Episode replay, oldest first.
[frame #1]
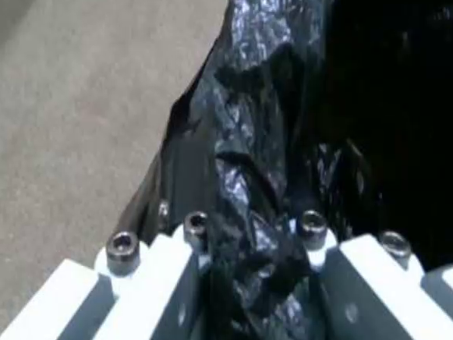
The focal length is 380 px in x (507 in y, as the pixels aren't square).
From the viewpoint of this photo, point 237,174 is 98 mm away.
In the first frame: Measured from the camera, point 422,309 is 72 mm away.
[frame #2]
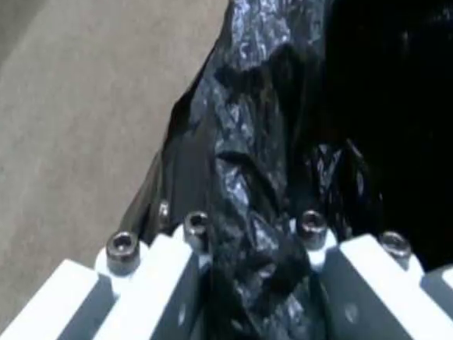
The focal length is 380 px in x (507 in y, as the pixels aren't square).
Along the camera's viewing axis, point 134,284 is 81 mm out.
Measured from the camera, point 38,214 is 449 mm away.
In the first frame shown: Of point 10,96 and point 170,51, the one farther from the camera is point 170,51.
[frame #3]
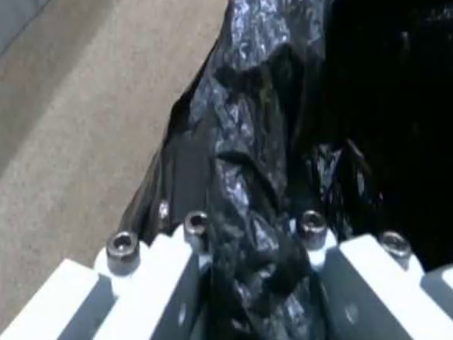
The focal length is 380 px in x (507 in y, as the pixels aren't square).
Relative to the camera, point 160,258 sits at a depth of 81 mm.
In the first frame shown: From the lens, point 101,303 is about 79 mm away.
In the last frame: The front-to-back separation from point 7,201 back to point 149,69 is 93 mm.
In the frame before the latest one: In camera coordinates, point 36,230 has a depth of 442 mm.
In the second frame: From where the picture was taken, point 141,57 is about 555 mm away.
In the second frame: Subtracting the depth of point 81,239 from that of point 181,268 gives -362 mm.
